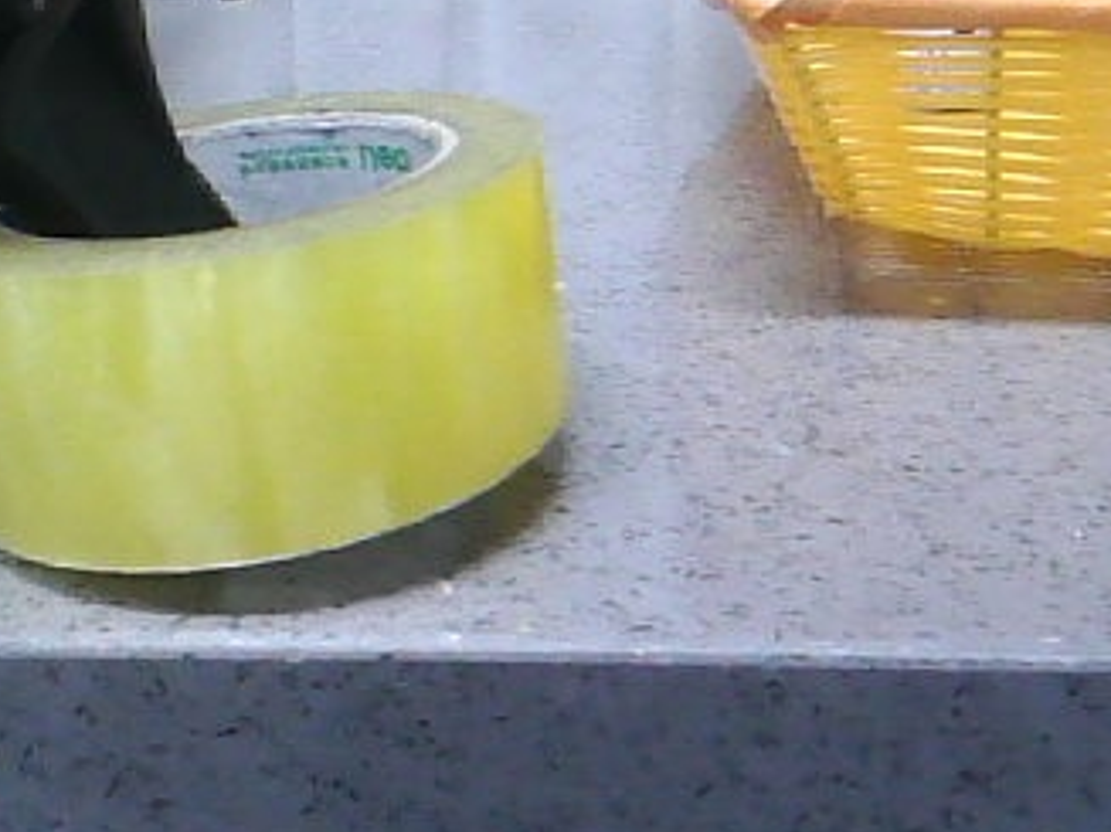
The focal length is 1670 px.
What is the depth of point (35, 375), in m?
0.248
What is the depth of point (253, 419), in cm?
24.8
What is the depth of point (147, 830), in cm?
26.5
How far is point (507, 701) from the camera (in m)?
0.254
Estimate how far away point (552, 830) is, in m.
0.263
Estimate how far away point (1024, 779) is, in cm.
25.8
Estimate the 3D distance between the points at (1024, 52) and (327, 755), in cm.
19.9
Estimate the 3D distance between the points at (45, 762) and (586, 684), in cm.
8.5
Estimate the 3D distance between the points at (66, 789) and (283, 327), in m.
0.082
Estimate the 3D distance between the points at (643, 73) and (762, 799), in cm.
66.7
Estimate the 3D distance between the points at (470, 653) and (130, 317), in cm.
7.1
